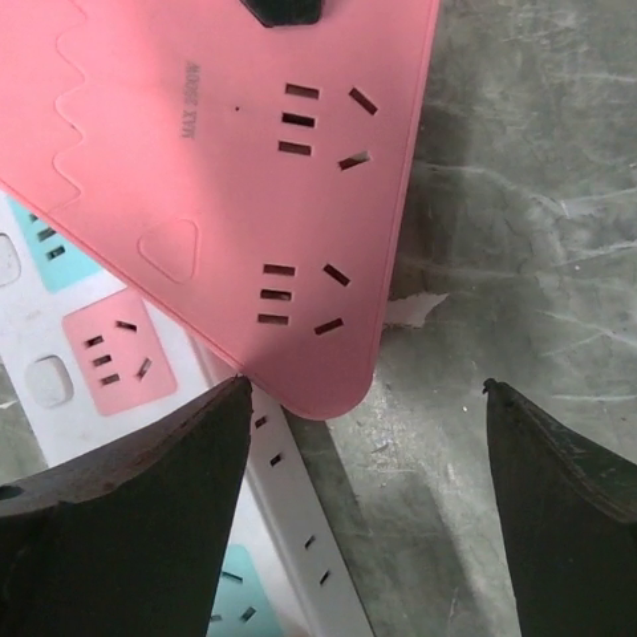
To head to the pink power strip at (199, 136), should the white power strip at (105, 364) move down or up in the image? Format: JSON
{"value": "up"}

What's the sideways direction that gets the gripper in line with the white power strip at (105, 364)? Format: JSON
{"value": "left"}

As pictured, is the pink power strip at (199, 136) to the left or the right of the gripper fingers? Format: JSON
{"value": "left"}

